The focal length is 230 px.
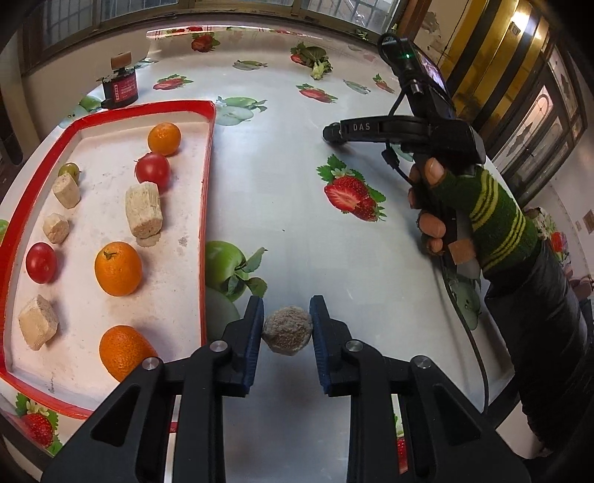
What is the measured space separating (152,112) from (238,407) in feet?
1.007

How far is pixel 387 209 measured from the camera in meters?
0.227

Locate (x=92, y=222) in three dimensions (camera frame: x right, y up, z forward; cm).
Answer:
(-16.5, 1.8, 14.4)

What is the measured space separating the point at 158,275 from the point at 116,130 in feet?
0.720

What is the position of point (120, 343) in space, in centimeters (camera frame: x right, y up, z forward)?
(-8.2, -5.0, 8.4)

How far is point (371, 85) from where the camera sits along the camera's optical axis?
51.2cm

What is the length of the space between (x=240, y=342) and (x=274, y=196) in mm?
143

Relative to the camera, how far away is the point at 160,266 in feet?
0.470

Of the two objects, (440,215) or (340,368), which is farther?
(440,215)

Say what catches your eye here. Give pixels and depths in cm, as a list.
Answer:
- red label [120,87]: 21.3 cm
- red-rimmed tray [182,213]: 16.9 cm
- rough brown-grey ball [287,331]: 10.3 cm

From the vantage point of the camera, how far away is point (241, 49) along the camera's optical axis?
43.0 cm

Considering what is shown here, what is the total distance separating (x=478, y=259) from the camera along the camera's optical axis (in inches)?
5.73

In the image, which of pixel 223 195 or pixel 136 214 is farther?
pixel 223 195

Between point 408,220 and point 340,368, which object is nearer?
point 340,368

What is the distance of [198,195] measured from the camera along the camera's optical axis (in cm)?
18.2

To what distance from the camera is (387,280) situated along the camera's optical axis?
7.09 inches

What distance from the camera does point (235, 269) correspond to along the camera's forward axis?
6.21 inches

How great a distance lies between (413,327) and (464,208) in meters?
0.106
